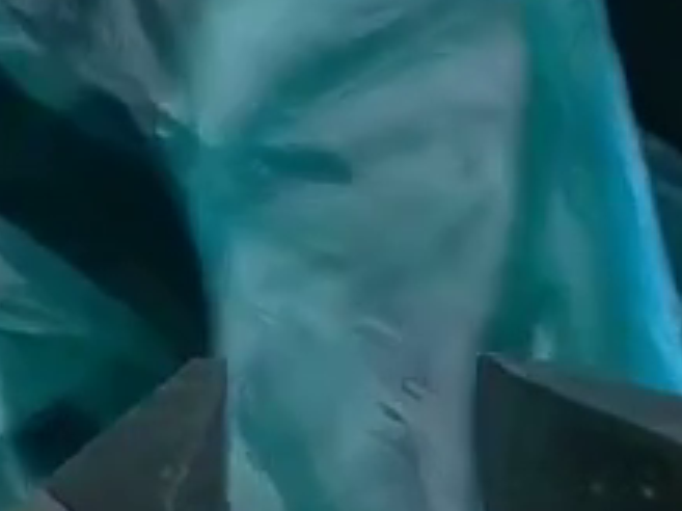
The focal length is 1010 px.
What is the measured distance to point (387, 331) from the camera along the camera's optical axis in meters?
0.182

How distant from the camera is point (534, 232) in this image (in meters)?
0.185

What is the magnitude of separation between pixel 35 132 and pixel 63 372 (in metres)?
0.071

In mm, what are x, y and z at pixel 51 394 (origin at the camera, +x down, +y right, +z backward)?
(28, -59, -200)

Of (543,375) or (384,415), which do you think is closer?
(543,375)

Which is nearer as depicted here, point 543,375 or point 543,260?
point 543,375

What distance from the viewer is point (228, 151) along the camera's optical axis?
191mm

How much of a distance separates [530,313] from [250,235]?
0.053 meters

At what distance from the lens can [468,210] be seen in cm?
18.4

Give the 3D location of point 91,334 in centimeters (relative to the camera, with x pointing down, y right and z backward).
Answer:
(1.7, -5.3, -21.1)

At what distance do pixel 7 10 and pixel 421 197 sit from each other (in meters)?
0.119

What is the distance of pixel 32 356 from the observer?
0.201 m

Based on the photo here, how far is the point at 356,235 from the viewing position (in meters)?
0.185

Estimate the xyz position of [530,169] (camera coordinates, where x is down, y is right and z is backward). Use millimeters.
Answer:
(-16, 34, -186)

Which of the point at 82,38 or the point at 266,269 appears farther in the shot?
the point at 82,38

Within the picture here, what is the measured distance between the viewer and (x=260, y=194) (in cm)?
18.9

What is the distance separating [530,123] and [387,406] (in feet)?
0.189

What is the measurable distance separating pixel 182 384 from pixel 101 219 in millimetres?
153

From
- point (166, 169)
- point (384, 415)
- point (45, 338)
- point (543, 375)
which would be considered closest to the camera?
point (543, 375)

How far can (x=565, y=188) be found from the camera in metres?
0.183

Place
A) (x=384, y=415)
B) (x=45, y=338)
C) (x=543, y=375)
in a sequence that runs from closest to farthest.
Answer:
1. (x=543, y=375)
2. (x=384, y=415)
3. (x=45, y=338)

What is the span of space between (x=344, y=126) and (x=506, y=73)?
3.1 cm

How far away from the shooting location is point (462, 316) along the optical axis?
183 mm
